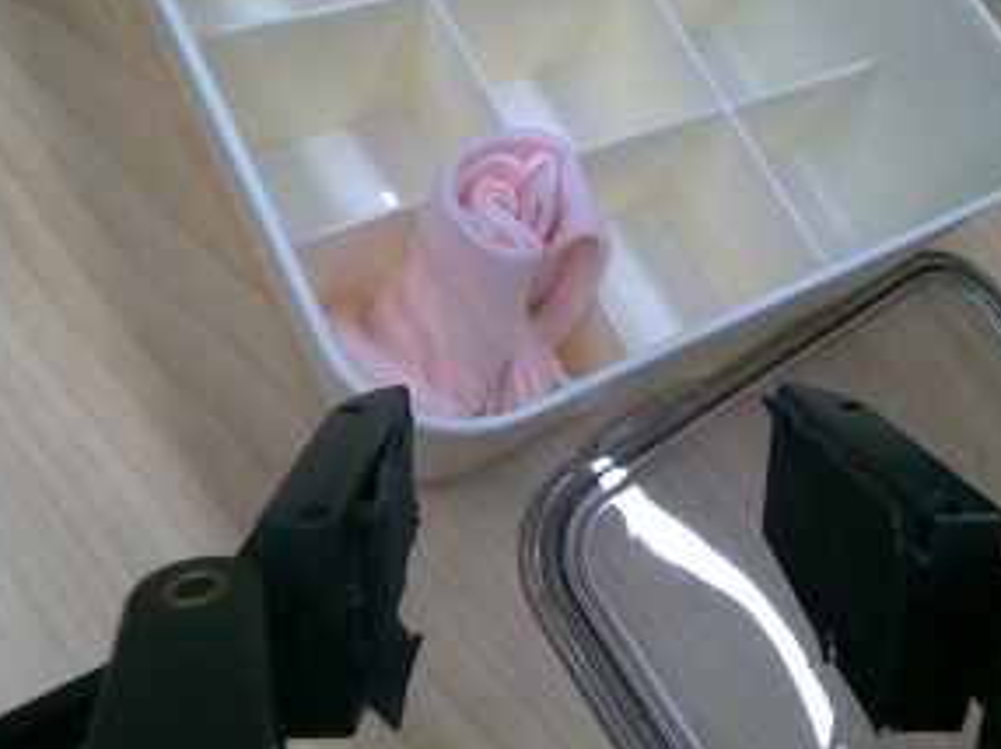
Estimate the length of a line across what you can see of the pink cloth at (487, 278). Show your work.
Actual span: about 4.4 cm
Endpoints: (416, 220), (560, 338)
Apparent span = sqrt((560 - 416)^2 + (338 - 220)^2) = 186 px
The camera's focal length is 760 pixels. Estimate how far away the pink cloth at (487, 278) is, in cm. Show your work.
Distance = focal length * actual span / apparent span = 760 * 4.4 / 186 = 18.0 cm
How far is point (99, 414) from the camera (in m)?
0.19
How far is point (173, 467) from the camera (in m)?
0.19
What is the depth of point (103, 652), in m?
0.17
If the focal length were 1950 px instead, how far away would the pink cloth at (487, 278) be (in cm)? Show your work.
Distance = focal length * actual span / apparent span = 1950 * 4.4 / 186 = 46.1 cm
